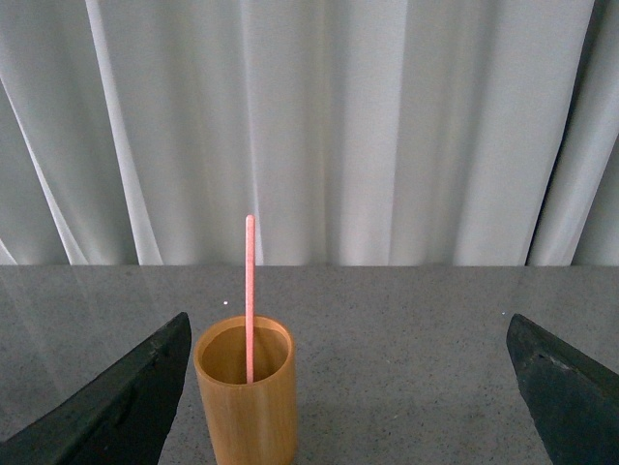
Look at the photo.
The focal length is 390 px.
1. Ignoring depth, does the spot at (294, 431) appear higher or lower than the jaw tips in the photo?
lower
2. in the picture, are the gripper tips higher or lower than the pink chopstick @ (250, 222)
lower
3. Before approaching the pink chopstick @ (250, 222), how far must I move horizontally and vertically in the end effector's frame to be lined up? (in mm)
left by 61 millimeters, down by 87 millimeters
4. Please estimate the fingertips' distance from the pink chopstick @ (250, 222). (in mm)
246 millimeters
